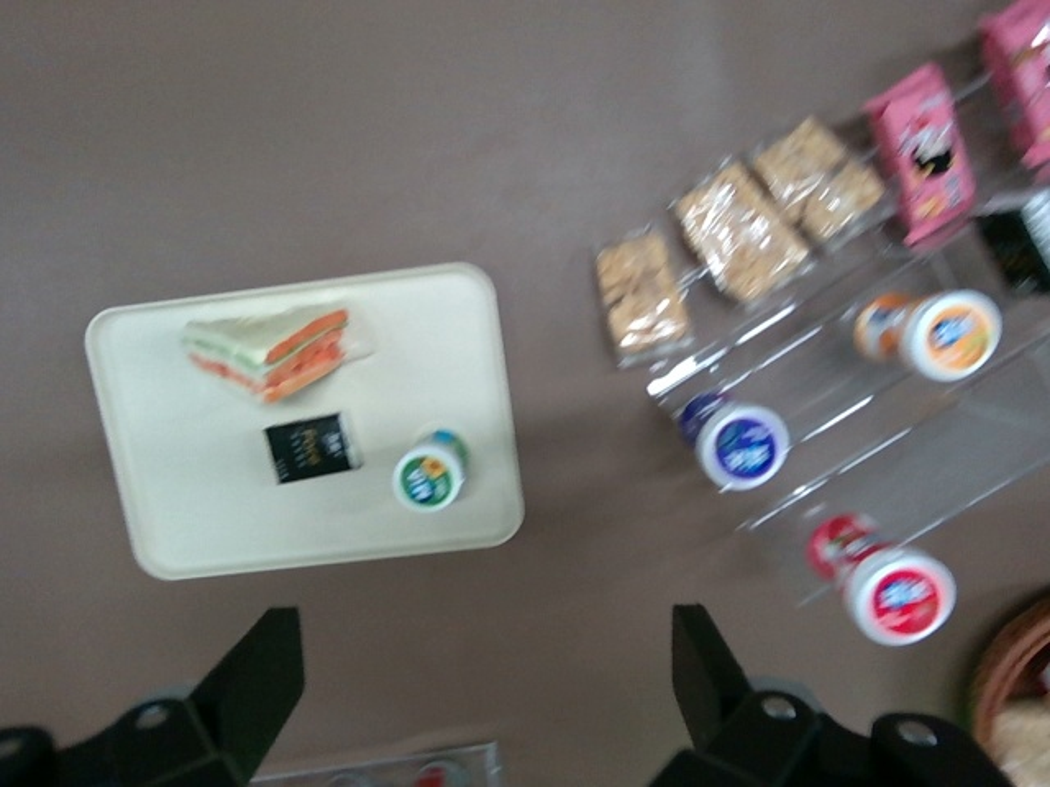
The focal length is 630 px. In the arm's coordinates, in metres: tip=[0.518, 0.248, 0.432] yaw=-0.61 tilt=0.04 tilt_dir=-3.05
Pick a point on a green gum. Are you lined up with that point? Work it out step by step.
Green gum: pixel (432, 476)
Where the gripper would land: (538, 378)
Error right in the image ≈ -0.087 m
Error up in the image ≈ -0.068 m
Image right, in the arm's axes = (cos(yaw), sin(yaw)) = (cos(-0.61), sin(-0.61)) = (0.820, -0.573)
Image up, in the arm's axes = (-sin(yaw), cos(yaw)) = (0.573, 0.820)
Move = error right * image right + error up * image up = -0.087 * (0.820, -0.573) + (-0.068) * (0.573, 0.820) = (-0.110, -0.006) m
Goal = tip + move = (0.518, 0.248) + (-0.110, -0.006) = (0.408, 0.242) m
Length of the move = sqrt((-0.110)^2 + (-0.006)^2) = 0.110 m
Lined up (within 0.02 m)? 0.110 >= 0.02, so no
